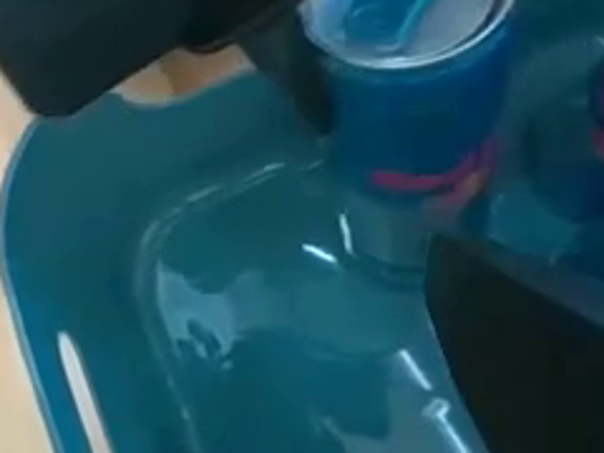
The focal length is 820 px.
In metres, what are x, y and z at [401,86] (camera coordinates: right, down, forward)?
(0.022, -0.033, 0.202)

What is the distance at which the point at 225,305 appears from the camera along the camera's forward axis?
1.081 feet

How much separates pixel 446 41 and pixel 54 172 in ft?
0.395

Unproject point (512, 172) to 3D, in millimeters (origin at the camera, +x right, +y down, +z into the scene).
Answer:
(78, -22, 342)

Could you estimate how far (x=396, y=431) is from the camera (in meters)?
0.326

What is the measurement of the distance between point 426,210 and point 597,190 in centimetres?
6.8

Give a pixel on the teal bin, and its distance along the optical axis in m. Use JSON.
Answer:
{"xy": [129, 295], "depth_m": 0.323}

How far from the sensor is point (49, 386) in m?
0.217

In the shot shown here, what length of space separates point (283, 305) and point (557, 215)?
0.107 metres

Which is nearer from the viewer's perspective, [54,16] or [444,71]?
[54,16]

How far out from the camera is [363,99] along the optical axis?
20.9 centimetres

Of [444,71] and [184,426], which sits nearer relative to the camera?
[444,71]

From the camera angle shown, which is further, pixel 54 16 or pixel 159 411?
pixel 159 411

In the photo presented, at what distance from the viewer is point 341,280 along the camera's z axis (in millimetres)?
334

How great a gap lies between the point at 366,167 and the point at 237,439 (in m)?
0.133

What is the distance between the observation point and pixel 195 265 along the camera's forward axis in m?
0.331

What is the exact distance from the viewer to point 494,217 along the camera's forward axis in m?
0.338

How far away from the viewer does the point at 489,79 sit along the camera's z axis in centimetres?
21.7
